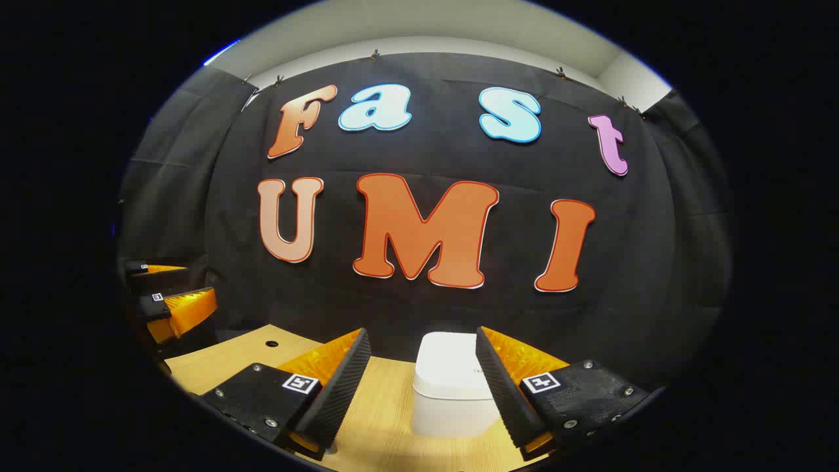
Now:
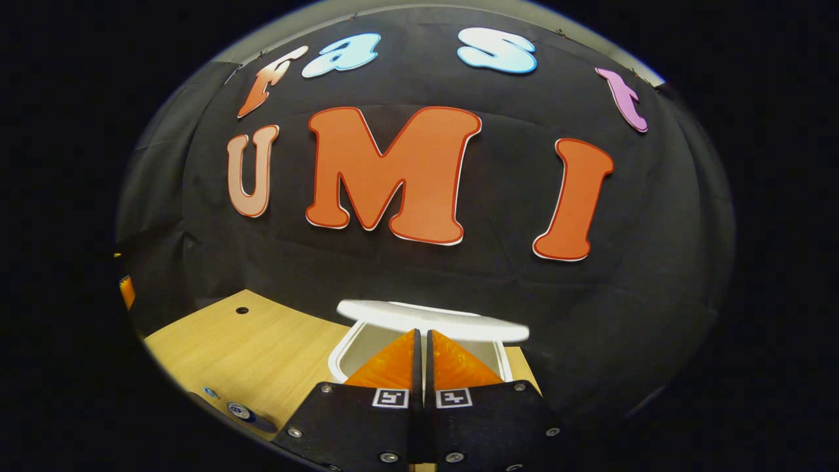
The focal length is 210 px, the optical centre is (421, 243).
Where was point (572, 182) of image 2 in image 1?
[563, 234]
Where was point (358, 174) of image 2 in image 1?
[404, 235]
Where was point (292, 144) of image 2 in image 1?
[336, 200]
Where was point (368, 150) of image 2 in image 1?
[412, 216]
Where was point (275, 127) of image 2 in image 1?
[319, 181]
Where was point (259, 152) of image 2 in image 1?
[300, 202]
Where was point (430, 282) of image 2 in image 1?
[458, 316]
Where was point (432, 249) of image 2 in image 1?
[459, 291]
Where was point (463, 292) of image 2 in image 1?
[482, 322]
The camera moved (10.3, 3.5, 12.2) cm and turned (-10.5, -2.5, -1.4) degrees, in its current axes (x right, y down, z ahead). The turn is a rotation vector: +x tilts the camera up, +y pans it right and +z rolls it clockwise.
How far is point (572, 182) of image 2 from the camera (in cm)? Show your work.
Match in image 1: (563, 234)
Lens distortion: too large to triangulate
Depth: about 32.3 cm
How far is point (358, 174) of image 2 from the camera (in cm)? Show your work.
Match in image 1: (404, 235)
Lens distortion: too large to triangulate
Depth: about 37.3 cm
